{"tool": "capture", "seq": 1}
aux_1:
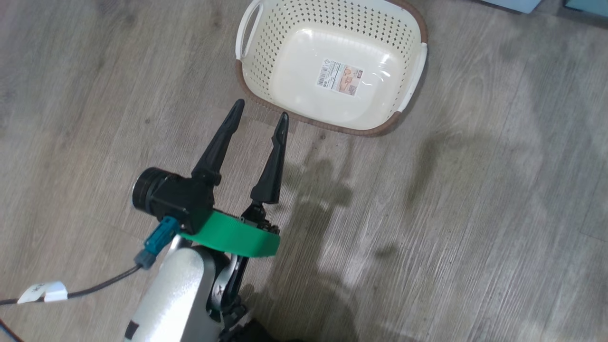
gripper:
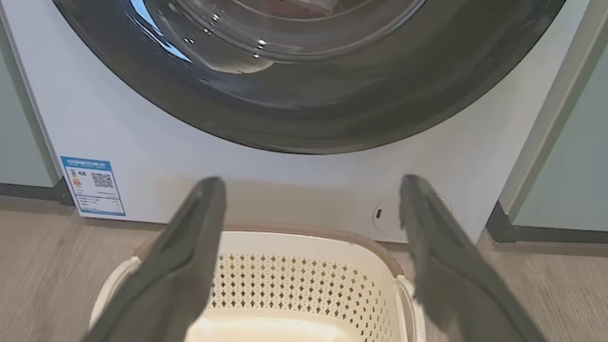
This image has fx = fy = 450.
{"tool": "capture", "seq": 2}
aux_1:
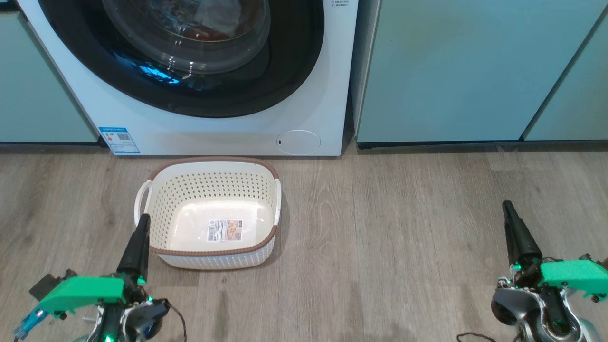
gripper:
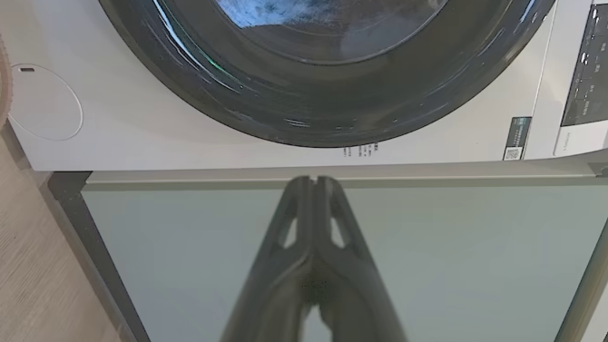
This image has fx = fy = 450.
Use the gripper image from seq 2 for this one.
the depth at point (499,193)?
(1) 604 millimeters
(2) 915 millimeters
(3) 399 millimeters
(1) 604 millimeters
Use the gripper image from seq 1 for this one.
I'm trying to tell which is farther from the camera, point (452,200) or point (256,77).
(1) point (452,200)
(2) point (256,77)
(1) point (452,200)
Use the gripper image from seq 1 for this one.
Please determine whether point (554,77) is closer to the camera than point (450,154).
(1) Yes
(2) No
(1) Yes
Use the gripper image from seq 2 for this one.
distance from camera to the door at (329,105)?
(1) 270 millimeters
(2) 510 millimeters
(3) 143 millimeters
(2) 510 millimeters
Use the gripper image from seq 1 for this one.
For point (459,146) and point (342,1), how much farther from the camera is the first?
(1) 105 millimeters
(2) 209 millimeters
(1) 105 millimeters
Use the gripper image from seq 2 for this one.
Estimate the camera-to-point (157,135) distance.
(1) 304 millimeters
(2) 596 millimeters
(2) 596 millimeters
